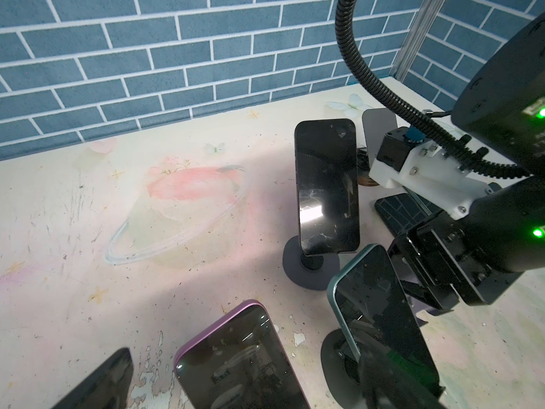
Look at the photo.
(1) Which way and how far, horizontally and vertically, to line the fingers up with the purple phone at x=236, y=361? Reply in plain English.
Solution: Slide 0.003 m to the left and 0.063 m down.
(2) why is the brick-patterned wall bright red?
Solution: the brick-patterned wall is actually blue, with pale lines between the bricks.
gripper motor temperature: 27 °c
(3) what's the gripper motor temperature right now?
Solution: 27 °c
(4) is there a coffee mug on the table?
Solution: no, there isn't
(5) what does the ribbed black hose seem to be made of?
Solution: plastic or rubber
(6) Robot, how far forward along the approach axis is the purple phone at x=236, y=361 from your fingertips? Reply in plain English.
Solution: Around 0.041 m to go.
